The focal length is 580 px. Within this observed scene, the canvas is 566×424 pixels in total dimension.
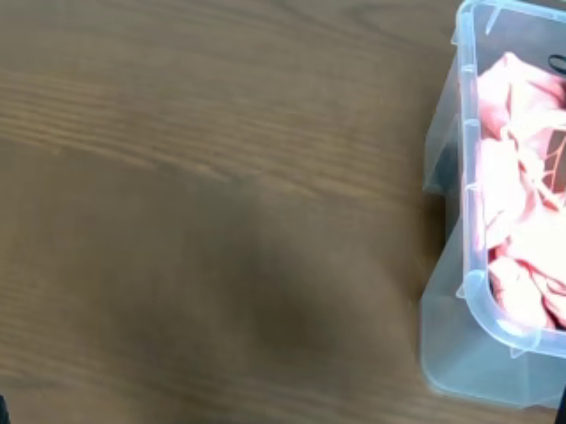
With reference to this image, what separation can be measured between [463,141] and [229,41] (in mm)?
299

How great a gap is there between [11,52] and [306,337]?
36.9 cm

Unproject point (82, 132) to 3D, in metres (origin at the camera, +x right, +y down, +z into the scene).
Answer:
(-0.167, -0.066, 0.475)

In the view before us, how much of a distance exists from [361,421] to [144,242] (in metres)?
0.197

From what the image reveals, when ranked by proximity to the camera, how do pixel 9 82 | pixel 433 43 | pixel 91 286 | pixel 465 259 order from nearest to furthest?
pixel 465 259 < pixel 91 286 < pixel 9 82 < pixel 433 43

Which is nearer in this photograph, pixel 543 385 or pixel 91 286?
pixel 543 385

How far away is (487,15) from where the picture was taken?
0.419 meters

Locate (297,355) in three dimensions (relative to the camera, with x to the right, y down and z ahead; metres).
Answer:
(0.010, 0.098, 0.394)

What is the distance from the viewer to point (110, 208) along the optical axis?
438 millimetres

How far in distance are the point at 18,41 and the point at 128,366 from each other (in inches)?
13.10

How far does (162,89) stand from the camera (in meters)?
0.514

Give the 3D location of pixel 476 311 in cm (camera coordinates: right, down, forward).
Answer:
(9.4, 4.8, 28.4)

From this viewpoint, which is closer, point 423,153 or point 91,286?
point 91,286

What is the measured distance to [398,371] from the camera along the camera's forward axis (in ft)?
1.303

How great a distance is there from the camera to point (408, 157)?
0.508m

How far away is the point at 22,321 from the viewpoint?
14.95 inches

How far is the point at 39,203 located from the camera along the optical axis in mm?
432

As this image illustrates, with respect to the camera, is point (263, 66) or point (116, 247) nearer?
point (116, 247)

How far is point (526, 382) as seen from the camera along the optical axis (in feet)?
1.150

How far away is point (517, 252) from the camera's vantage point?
33.3 centimetres

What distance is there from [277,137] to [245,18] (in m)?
0.159

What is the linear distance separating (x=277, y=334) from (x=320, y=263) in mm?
67

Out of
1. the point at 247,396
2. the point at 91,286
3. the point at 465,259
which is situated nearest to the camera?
the point at 465,259
